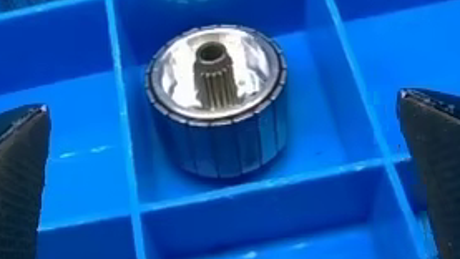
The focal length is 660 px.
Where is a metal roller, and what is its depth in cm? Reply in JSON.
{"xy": [218, 78], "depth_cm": 15.5}
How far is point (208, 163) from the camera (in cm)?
16.1
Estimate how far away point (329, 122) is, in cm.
17.2
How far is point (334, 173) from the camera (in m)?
0.133
